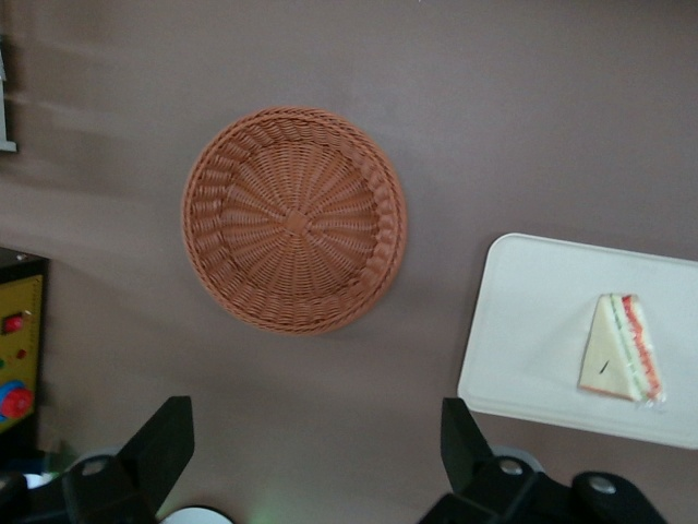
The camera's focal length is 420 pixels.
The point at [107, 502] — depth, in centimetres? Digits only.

8.8

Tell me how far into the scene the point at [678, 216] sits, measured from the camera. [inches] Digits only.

22.0

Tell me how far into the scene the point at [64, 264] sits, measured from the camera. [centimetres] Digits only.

63.3

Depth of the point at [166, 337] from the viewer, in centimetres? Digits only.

64.4

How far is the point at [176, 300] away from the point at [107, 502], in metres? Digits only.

0.584

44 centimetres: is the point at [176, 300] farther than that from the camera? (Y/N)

Y

